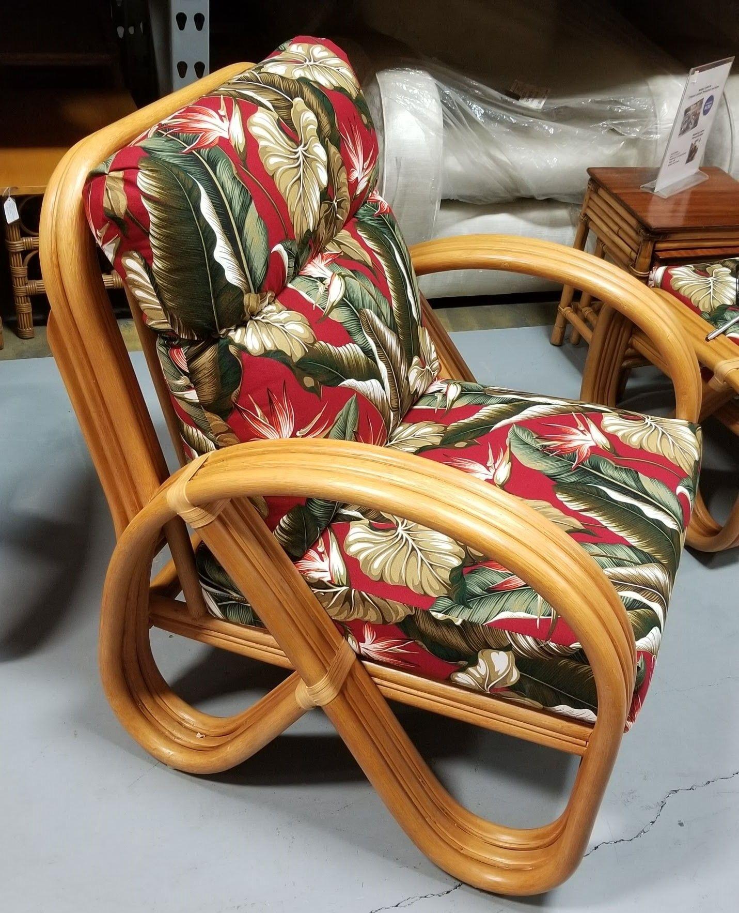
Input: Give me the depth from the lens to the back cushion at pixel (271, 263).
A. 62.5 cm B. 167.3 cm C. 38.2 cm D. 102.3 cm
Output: B
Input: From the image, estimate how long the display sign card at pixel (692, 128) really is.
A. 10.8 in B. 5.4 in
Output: A
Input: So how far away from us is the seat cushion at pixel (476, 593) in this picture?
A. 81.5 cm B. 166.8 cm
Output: B
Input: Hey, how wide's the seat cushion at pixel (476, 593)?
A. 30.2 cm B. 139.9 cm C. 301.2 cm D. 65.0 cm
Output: D
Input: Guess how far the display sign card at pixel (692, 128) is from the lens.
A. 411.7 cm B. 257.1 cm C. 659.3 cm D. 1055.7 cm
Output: B
